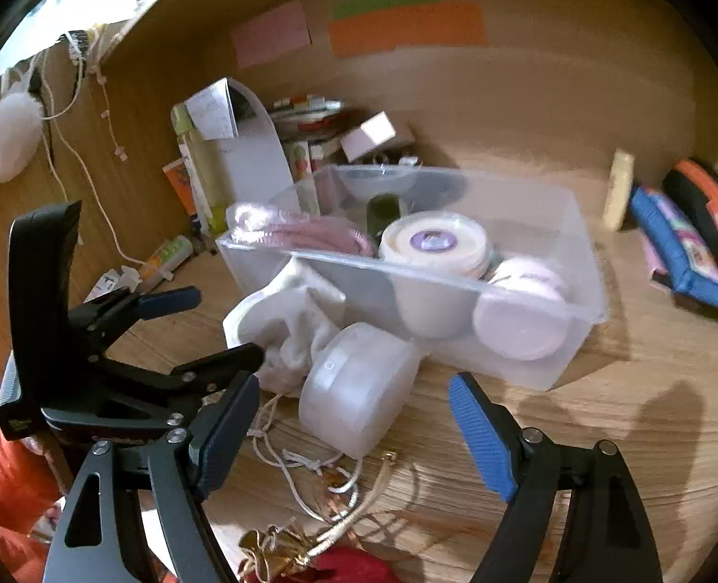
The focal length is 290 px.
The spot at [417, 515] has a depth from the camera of 11.1 cm.
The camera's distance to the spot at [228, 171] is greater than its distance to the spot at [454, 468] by 23.6 cm.
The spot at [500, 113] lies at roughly 28.2 cm from the camera.
